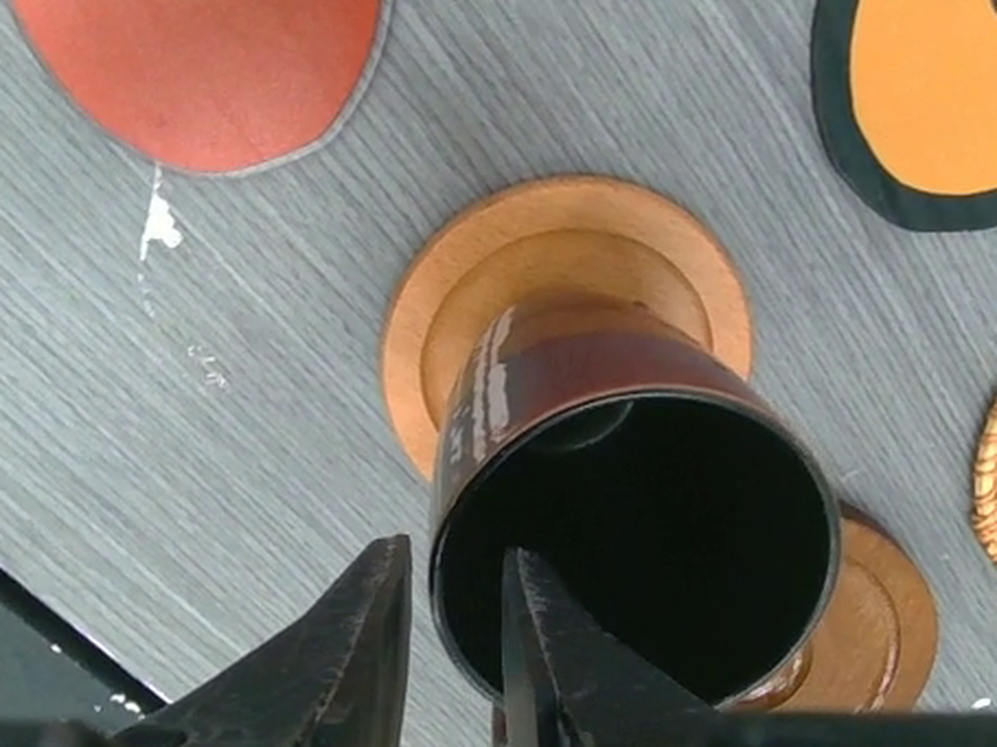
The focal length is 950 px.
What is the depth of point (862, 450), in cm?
25.1
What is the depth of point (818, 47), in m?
0.202
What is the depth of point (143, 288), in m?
0.219
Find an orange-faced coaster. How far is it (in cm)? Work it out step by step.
Pixel: (207, 29)
Edge pixels: (38, 51), (375, 51)
Apparent span = 375 - 38 = 337 px
Actual span ≈ 6.9 cm
Distance from the camera = focal length · actual span / apparent span = 950 · 6.9 / 337 = 19.5 cm
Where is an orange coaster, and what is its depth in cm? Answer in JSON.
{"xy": [568, 235], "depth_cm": 21.4}
